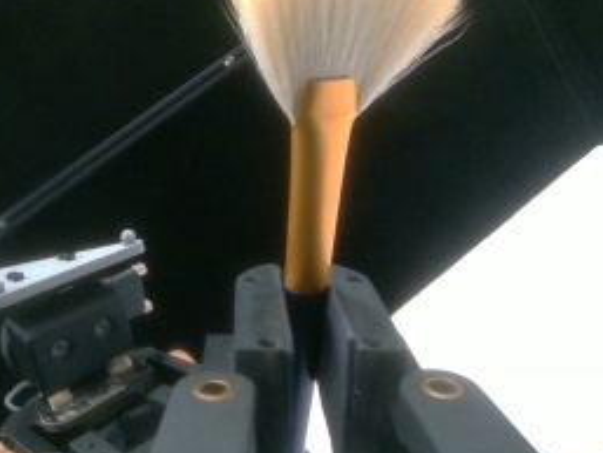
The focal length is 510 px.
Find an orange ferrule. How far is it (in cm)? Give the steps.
Pixel: (313, 186)
Edge pixels: (296, 294), (330, 78)
Apparent span = √((330 − 296)² + (294 − 78)²) = 219 px
True span ≈ 3.9 cm
Depth = focal length × true span ÷ apparent span = 510 × 3.9 ÷ 219 = 9.1 cm
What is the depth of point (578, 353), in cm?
29.5
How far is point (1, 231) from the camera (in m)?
1.04
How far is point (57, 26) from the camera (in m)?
1.03
